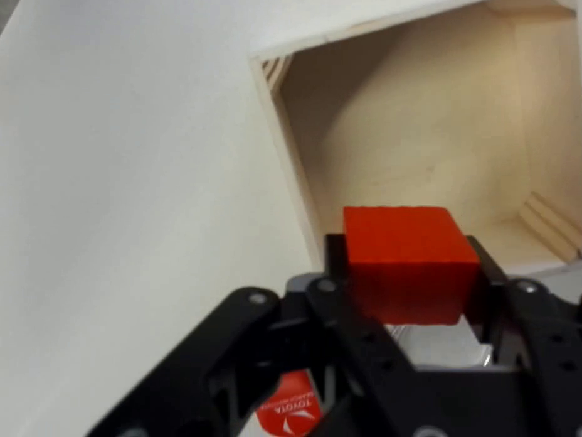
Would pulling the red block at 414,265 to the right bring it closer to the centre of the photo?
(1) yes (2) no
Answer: (2) no
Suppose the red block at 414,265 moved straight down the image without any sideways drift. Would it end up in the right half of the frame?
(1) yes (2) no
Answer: (1) yes
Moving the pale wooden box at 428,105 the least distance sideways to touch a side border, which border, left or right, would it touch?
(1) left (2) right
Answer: (2) right
